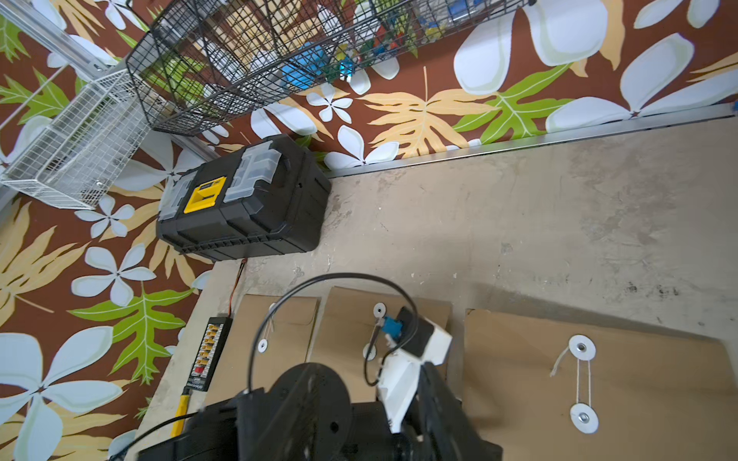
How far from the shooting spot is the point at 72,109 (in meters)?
0.542

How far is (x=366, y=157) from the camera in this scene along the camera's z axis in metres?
0.647

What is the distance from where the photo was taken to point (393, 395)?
252mm

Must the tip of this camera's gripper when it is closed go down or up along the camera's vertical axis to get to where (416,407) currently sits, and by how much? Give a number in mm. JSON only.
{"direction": "down", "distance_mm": 105}

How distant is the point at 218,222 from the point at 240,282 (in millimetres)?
210

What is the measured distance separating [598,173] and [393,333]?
1.253ft

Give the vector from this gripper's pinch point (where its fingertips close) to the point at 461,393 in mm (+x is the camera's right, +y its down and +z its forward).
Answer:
(124, 150, 245)

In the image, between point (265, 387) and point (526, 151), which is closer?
point (526, 151)

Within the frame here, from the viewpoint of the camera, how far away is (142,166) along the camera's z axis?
2.192 ft

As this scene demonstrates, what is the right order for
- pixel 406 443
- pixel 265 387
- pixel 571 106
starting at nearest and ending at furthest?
pixel 406 443 < pixel 571 106 < pixel 265 387

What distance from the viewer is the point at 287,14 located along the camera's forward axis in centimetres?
40.1

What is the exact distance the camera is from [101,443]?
59.6 cm

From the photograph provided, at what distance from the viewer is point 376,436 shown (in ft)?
0.737

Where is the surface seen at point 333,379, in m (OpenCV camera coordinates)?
(-0.024, 0.100, 0.185)

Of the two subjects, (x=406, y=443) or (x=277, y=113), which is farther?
(x=277, y=113)

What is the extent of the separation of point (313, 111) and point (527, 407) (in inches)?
23.32

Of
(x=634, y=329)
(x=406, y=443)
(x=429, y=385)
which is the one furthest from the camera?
(x=634, y=329)

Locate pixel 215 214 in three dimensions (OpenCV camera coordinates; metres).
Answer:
(-0.303, -0.028, 0.515)

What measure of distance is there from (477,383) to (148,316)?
0.792 m

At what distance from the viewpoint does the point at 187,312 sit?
0.755 meters

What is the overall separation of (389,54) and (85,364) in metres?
0.848

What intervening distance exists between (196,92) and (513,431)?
809 millimetres

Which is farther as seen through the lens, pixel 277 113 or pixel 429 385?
pixel 277 113

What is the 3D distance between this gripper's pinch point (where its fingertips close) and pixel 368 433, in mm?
172

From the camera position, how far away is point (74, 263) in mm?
562

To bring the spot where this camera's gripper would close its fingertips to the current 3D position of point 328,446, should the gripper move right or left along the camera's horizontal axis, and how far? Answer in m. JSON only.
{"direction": "left", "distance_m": 0.024}

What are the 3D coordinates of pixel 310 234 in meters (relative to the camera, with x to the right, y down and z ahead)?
(-0.124, 0.010, 0.569)
